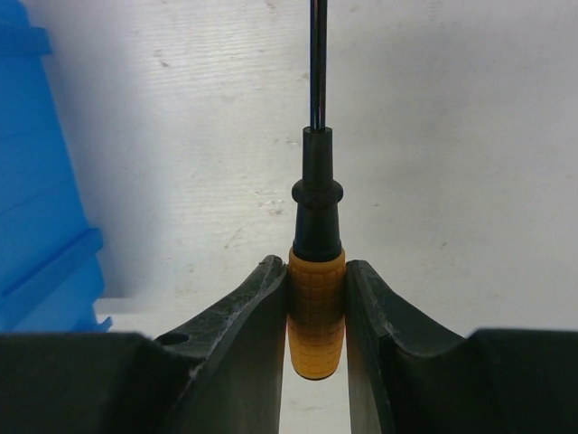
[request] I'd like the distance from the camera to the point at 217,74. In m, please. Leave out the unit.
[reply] 0.263
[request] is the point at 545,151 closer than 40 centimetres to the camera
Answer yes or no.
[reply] Yes.
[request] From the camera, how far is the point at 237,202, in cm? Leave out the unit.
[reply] 29.6
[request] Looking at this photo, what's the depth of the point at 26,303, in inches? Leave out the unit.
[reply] 9.1
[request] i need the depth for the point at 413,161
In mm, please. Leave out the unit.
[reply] 275
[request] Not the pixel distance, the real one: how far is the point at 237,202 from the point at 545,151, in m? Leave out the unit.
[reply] 0.228
